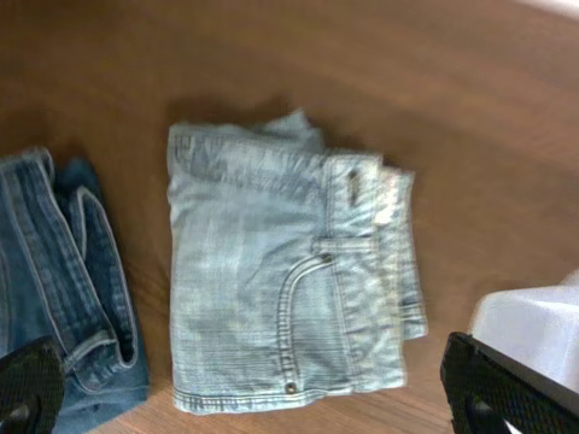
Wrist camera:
Input: What's the forward offset of the blue garment @ [11, 279] from the fingertips along the tool axis? Reply in plain English.
Output: Still 7.8 inches.
Input: Lateral shift needed to align the end effector with the blue garment @ [11, 279]? Reply in plain English.
Output: Something like 8.0 inches left.
